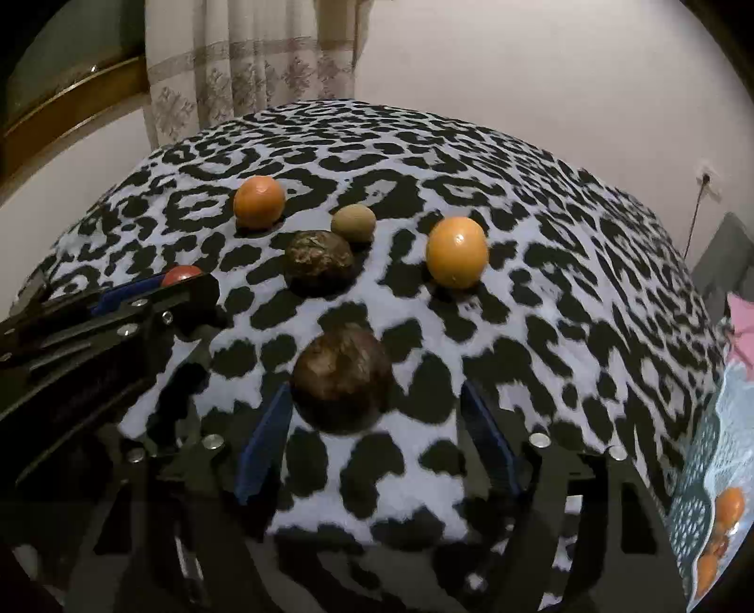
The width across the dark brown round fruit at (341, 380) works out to 0.04m.
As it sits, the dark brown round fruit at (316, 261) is 0.02m tall.
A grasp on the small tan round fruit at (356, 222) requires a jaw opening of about 0.03m.
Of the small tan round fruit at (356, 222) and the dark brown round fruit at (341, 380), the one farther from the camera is the small tan round fruit.
